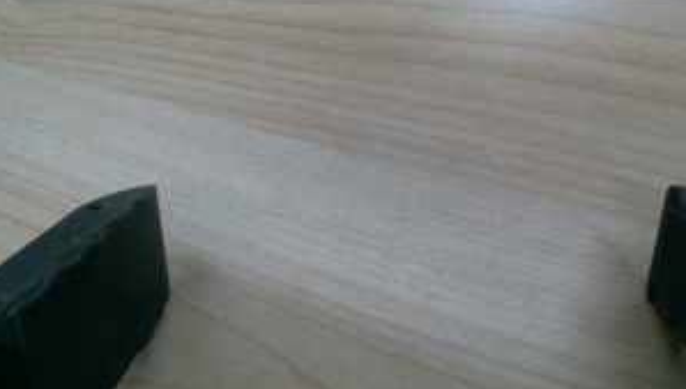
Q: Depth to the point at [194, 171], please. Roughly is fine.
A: 11cm or so.
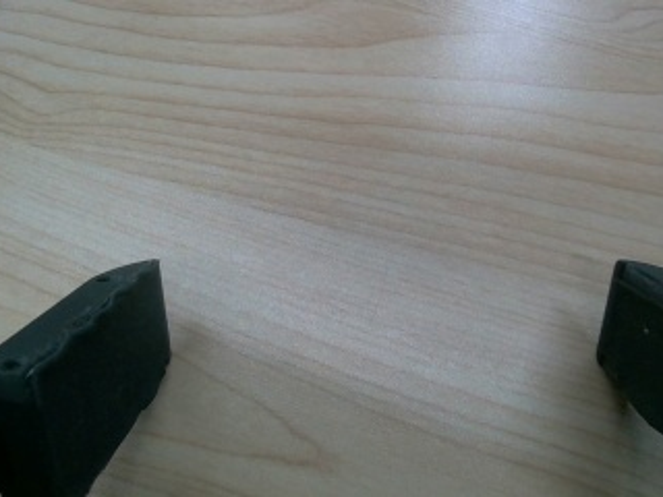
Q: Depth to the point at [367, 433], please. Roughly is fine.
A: 9cm or so.
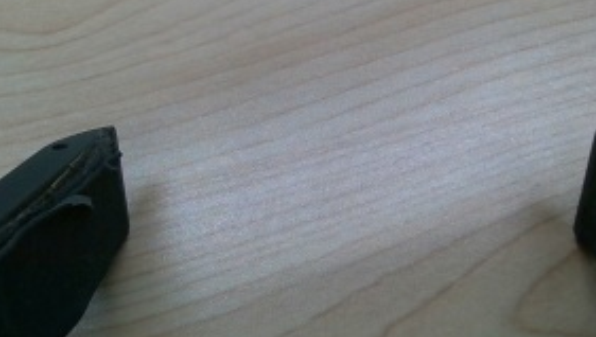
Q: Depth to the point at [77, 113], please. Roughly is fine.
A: 11cm or so.
